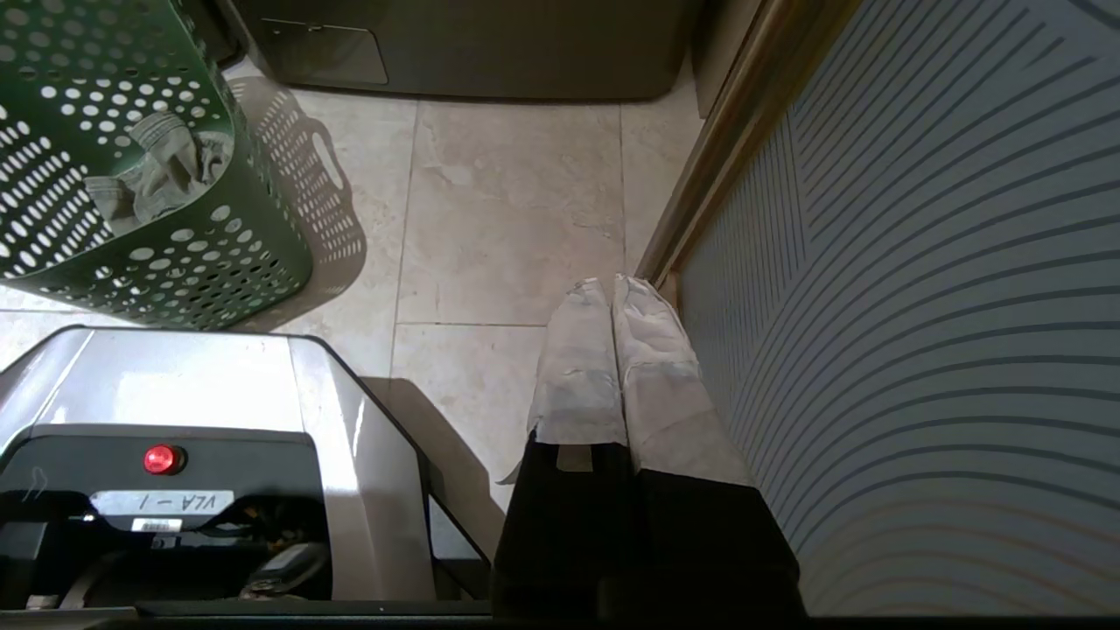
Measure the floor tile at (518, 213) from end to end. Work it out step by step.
Physical size: about 32.1 cm
Edges: (409, 211), (621, 216)
Size in the image = sqrt((621 - 409)^2 + (216 - 211)^2) = 212 px
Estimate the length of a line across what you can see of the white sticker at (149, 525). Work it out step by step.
Physical size: about 4.2 cm
Edges: (132, 525), (181, 525)
Size in the image = 181 - 132 = 49 px
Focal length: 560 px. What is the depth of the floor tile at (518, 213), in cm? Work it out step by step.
Depth = focal length * physical size / size in the image = 560 * 32.1 / 212 = 84.8 cm
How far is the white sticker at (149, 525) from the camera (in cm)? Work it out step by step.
Depth = focal length * physical size / size in the image = 560 * 4.2 / 49 = 48.0 cm
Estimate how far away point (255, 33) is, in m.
0.789
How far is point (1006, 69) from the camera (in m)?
0.219
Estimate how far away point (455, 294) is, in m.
0.811
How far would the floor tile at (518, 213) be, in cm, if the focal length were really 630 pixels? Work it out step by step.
Depth = focal length * physical size / size in the image = 630 * 32.1 / 212 = 95.4 cm
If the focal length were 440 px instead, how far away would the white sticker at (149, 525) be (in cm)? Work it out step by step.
Depth = focal length * physical size / size in the image = 440 * 4.2 / 49 = 37.7 cm
